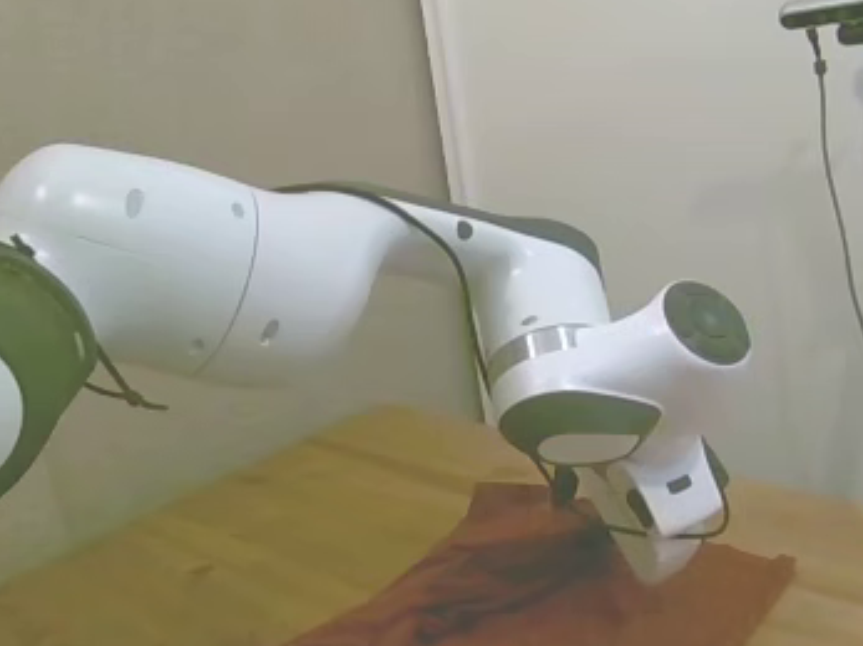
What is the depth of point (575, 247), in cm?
71.1
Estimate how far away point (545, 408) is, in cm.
63.2
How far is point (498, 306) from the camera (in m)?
0.681
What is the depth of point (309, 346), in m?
0.500
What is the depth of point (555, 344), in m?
0.649
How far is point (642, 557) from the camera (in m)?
0.784
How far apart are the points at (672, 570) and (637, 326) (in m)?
0.243
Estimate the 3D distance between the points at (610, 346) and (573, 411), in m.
0.050
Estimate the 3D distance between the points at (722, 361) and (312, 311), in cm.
27.9
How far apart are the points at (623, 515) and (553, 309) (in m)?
0.222
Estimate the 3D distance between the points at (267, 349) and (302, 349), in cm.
1.9
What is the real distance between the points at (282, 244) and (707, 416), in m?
0.335
